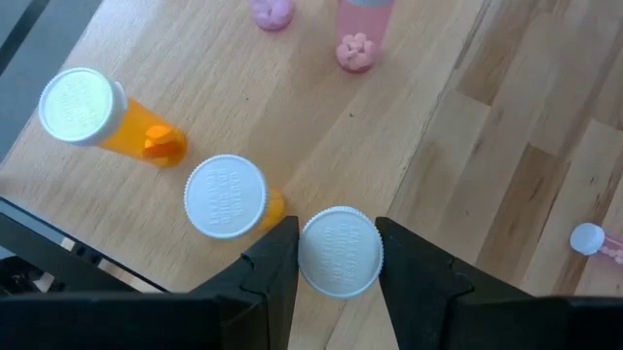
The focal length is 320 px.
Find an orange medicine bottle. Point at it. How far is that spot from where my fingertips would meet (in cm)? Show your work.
Where the fingertips would meet: at (342, 232), depth ~ 11.0 cm
Orange medicine bottle: at (340, 249), depth ~ 9.3 cm
Ahead = object depth - fingertip depth = 9.3 - 11.0 = -1.7 cm
Right of the fingertips ~ -0.2 cm
Down from the fingertips ~ 0.2 cm
Total distance = sqrt(ahead**2 + right**2 + down**2) = sqrt((-1.7)**2 + (-0.2)**2 + 0.2**2) = 1.7 cm
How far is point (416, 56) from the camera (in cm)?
16.5
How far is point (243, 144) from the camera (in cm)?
16.4
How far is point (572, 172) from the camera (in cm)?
29.5
